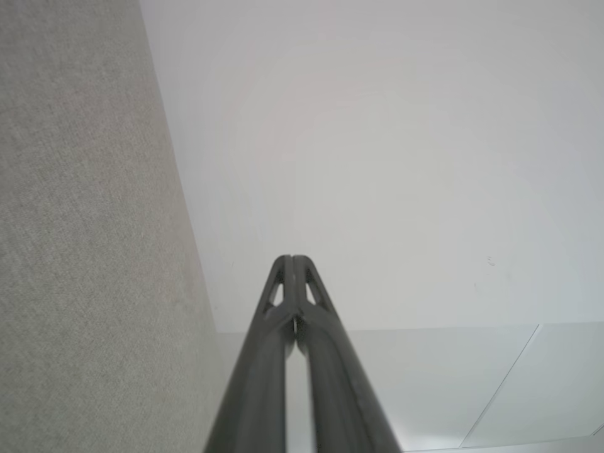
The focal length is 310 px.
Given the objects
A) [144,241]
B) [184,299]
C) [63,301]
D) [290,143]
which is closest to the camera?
[63,301]

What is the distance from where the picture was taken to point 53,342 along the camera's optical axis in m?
0.177

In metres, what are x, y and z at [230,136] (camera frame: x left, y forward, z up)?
(0.128, 0.548, 0.161)

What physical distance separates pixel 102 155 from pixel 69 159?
3.7 cm

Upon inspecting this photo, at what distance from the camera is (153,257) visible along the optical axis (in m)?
0.302

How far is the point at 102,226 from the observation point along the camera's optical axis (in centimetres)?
22.4

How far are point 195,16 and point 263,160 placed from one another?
0.809ft

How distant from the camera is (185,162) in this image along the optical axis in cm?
57.3

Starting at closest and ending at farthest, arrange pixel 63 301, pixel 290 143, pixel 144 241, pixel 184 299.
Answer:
pixel 63 301 → pixel 144 241 → pixel 184 299 → pixel 290 143

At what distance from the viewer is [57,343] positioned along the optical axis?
0.593 feet

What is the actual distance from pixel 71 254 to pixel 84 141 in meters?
0.077

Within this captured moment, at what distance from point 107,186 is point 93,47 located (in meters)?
0.104

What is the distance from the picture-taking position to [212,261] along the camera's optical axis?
0.708 metres

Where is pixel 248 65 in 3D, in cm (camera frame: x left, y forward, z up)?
(8.5, 48.4, 25.8)

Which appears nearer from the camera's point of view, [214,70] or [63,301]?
[63,301]

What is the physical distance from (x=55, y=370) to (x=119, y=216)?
0.114 meters

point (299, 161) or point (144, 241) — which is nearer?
point (144, 241)

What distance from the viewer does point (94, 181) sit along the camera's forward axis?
0.215 m

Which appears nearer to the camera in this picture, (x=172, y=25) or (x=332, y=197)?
(x=172, y=25)

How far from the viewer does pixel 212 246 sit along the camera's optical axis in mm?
685

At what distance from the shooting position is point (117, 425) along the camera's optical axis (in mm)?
239

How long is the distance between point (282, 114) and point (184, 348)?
38.6 centimetres

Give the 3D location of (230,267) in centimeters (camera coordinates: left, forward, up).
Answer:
(16.6, 72.0, -9.4)
